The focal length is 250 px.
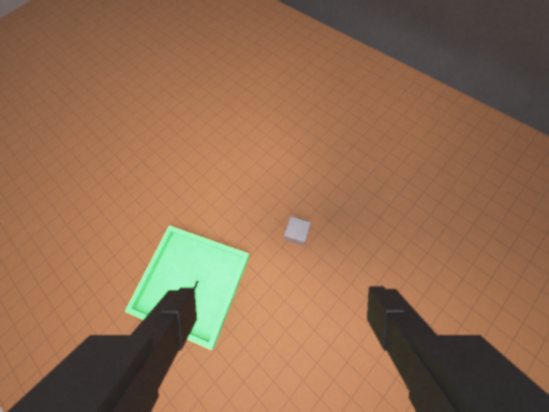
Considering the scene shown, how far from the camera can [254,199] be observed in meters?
0.446

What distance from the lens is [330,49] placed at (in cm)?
56.7

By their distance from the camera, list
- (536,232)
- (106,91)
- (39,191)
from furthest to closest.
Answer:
(106,91) → (39,191) → (536,232)

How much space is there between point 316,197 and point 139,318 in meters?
0.336

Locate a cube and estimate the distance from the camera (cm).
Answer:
(297, 231), 38.4 cm

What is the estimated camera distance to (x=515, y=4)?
0.413 metres

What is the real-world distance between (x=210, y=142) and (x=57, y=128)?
1.151 feet

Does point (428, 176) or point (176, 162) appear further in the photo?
point (176, 162)

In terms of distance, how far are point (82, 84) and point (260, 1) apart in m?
0.487

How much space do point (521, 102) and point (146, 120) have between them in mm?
772

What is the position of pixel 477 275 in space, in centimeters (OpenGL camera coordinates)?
(30.3, -10.3, -37.3)

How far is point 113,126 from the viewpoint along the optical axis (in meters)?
0.533

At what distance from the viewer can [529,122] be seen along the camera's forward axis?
0.518m

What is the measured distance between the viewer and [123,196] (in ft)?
1.535

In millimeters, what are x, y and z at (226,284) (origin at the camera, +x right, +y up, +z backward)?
(-75, -124, -392)

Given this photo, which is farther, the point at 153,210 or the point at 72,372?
the point at 153,210

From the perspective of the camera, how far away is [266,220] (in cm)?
42.9

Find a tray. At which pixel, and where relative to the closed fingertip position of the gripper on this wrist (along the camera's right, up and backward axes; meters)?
(187, 267), offset (-0.146, -0.047, -0.271)

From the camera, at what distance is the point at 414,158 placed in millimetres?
451
